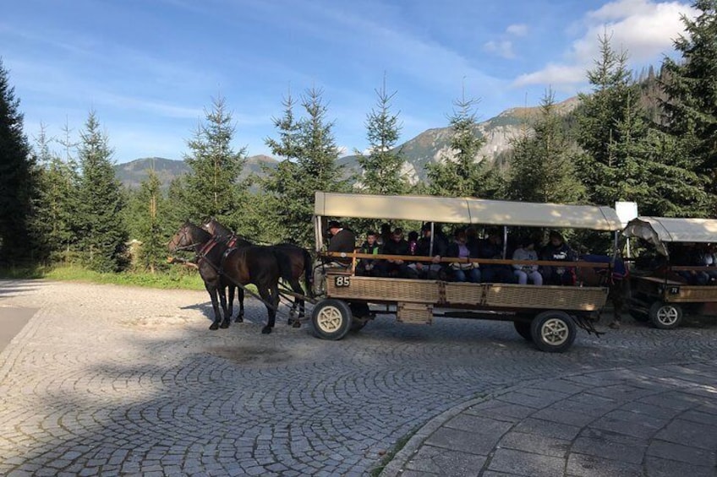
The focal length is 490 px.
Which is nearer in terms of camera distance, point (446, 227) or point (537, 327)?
point (537, 327)

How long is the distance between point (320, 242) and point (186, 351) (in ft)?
10.1

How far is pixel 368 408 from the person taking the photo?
570 centimetres

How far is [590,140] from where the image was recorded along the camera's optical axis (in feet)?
53.3

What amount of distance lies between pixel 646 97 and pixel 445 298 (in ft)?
47.7

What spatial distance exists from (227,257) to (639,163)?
12204 millimetres

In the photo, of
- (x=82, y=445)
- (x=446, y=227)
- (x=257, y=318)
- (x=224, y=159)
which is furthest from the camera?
(x=224, y=159)

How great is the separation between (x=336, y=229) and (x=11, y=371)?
19.2ft

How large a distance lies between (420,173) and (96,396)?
2405 centimetres

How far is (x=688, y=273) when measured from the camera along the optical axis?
38.7 feet

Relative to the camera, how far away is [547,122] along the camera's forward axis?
1986 cm

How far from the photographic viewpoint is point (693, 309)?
38.2ft

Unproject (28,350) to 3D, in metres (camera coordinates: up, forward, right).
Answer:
(-1.83, 7.98, -5.36)

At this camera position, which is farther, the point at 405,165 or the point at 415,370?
the point at 405,165

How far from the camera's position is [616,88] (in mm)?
16406

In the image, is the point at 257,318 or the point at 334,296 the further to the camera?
the point at 257,318

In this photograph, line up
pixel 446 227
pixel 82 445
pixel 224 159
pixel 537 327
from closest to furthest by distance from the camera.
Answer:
pixel 82 445 → pixel 537 327 → pixel 446 227 → pixel 224 159

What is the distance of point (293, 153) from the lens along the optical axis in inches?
701

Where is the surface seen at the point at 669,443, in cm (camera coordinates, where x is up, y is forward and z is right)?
(-197, 471, 298)

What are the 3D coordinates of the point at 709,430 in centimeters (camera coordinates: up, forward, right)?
(-198, 507, 363)

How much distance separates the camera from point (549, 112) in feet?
66.9

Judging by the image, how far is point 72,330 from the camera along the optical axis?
9.64m

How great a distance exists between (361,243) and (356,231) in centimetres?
342
